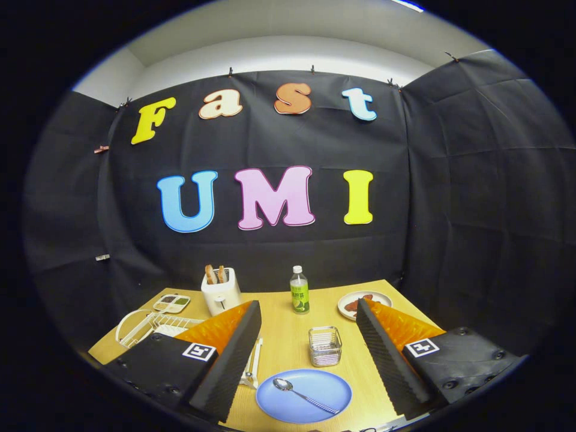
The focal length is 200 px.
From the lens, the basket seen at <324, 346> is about 42 centimeters away.
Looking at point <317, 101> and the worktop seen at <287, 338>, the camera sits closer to the worktop seen at <287, 338>.
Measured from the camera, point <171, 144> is 81 centimeters away.
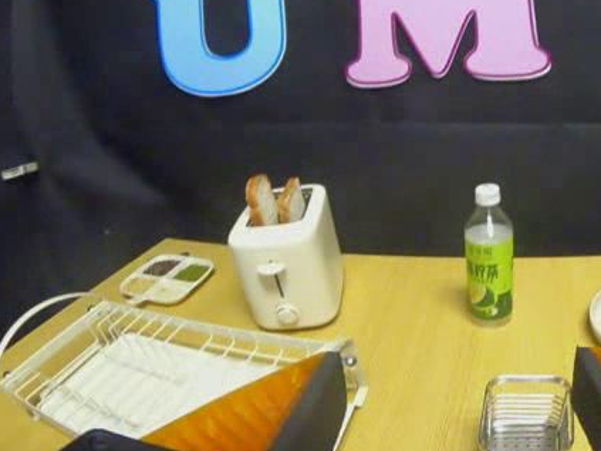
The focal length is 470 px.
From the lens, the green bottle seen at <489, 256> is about 52 centimeters away.
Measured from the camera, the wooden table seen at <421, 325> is 62 centimeters away.
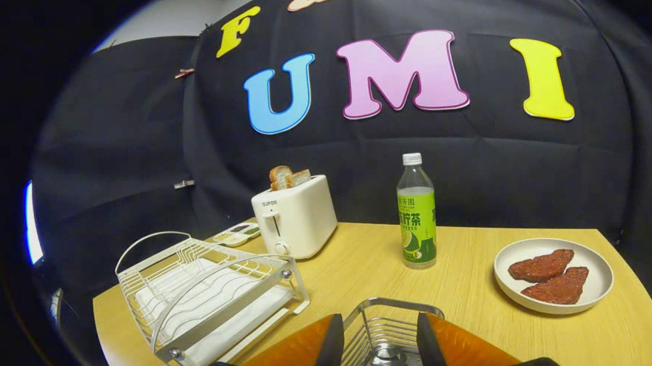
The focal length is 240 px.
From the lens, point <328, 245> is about 57 centimeters away.
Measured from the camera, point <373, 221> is 71 centimeters away.
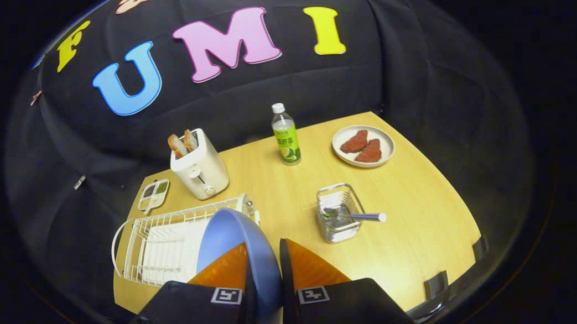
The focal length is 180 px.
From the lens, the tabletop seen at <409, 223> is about 33 centimeters away.
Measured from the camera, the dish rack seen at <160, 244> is 38 centimeters away.
